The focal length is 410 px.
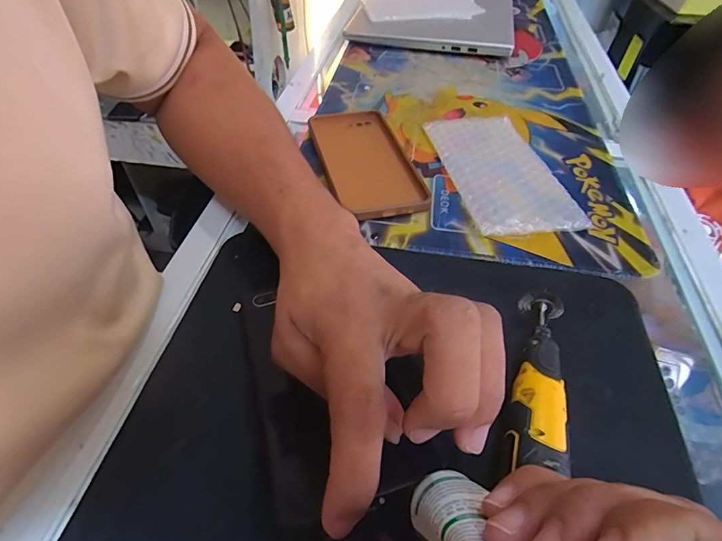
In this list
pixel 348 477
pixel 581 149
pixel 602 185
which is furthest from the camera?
pixel 581 149

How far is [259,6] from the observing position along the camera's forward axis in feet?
2.575

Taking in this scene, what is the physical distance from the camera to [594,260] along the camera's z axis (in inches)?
11.95

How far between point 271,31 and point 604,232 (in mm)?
789

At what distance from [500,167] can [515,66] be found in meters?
0.250

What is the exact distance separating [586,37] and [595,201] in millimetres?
396

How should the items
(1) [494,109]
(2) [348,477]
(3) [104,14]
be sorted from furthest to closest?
1. (1) [494,109]
2. (3) [104,14]
3. (2) [348,477]

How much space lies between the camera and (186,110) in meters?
0.319

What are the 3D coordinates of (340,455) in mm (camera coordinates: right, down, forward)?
(-7, 65, 145)

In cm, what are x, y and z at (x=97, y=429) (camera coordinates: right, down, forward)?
(-14.2, 8.6, 22.3)

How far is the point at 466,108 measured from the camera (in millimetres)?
453

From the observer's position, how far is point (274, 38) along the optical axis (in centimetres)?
86.2

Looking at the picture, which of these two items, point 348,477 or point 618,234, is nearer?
point 348,477

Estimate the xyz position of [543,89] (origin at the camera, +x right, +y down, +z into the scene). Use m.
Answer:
(0.211, -0.210, 0.475)

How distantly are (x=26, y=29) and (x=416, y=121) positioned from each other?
333 mm

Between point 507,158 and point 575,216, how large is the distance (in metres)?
0.082

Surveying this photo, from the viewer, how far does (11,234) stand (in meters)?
0.162

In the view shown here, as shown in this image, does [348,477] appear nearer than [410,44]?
Yes

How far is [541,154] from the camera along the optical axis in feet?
1.263

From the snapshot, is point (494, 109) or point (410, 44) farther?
point (410, 44)

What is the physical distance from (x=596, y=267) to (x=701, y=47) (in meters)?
0.735

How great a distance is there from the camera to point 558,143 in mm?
407

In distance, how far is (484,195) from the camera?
0.335m
